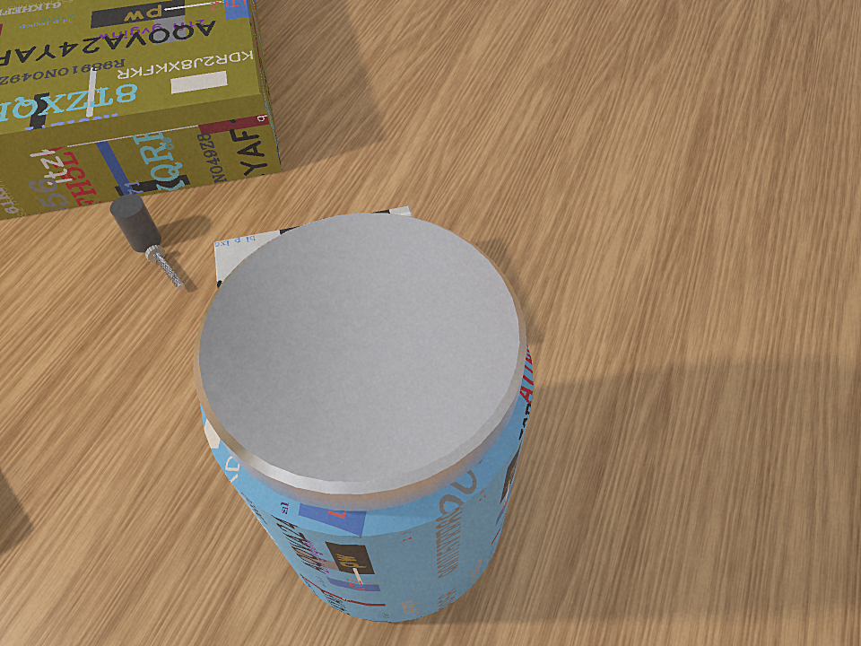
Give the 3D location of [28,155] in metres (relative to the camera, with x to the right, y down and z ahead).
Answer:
(-0.205, -0.085, 0.338)

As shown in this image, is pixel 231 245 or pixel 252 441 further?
pixel 231 245

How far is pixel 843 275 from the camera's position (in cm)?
33.6

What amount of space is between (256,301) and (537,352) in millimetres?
174

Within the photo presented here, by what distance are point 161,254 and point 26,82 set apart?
11.5 centimetres

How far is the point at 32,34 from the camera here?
37.2cm

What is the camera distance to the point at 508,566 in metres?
0.259

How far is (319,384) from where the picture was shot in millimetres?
155

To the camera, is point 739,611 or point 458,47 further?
point 458,47

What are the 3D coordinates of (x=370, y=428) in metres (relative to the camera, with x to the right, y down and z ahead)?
(-0.013, 0.024, 0.148)

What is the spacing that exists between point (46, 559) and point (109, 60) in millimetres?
254

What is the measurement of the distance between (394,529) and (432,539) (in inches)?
0.71

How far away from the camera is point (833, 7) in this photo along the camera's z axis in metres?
0.471

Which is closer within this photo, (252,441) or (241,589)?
(252,441)

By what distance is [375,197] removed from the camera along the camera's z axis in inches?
14.65

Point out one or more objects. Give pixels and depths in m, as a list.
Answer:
- jar (369, 405): 0.151 m
- bolt (158, 257): 0.341 m

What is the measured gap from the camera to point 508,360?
158 millimetres

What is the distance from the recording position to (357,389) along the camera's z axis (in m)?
0.154
